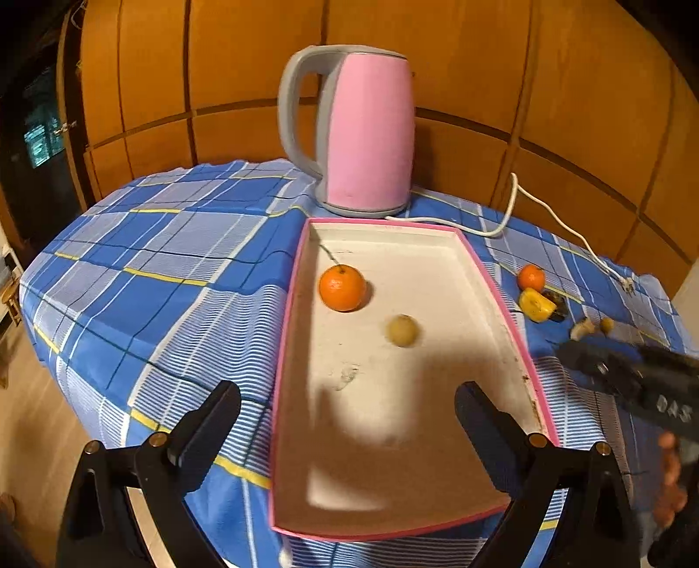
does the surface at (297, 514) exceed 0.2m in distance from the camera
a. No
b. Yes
a
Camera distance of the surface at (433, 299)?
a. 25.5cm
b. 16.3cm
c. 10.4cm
a
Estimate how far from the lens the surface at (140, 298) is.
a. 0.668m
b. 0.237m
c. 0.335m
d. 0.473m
b
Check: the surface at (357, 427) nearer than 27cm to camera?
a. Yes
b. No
a
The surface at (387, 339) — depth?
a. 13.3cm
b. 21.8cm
b
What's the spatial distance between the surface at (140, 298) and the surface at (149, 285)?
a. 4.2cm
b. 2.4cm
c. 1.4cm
b
